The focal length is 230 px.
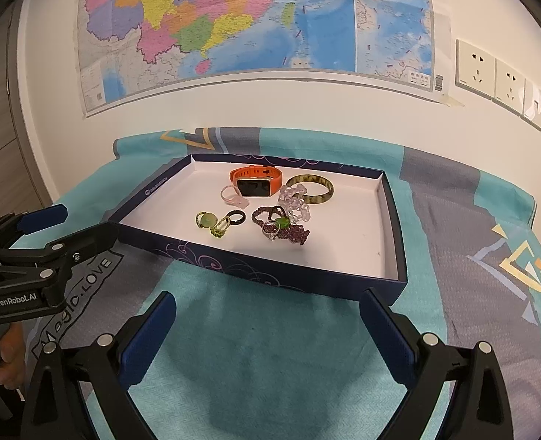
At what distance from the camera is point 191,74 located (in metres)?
0.366

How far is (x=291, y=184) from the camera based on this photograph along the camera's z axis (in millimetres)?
300

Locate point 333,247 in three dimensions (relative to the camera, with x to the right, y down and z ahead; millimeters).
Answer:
(60, 26, 209)

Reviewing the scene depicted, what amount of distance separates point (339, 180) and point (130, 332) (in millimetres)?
290

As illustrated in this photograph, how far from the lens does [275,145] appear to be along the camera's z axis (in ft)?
1.273

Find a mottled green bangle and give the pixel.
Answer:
(312, 190)

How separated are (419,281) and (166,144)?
1.704 ft

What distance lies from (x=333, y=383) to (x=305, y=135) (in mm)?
357

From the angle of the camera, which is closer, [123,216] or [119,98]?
[123,216]

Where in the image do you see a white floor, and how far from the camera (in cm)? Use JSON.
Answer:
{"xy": [244, 237], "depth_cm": 22.5}

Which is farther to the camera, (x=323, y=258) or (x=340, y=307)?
(x=323, y=258)

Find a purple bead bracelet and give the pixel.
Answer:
(288, 229)

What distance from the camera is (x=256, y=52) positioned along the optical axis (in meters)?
0.313

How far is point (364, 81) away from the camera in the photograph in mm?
293

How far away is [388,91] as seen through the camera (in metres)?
0.288

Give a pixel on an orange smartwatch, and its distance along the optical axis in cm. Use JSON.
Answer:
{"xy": [254, 181], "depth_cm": 27.1}

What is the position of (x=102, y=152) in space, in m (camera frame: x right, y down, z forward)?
(-0.552, -0.231, 0.574)

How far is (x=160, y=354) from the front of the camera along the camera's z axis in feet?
0.425

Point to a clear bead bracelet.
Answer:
(295,203)

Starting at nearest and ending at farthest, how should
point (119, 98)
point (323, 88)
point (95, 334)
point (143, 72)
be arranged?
1. point (95, 334)
2. point (323, 88)
3. point (143, 72)
4. point (119, 98)

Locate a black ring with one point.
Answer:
(237, 217)

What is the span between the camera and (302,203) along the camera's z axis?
0.812 ft

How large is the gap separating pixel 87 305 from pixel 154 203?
0.527ft
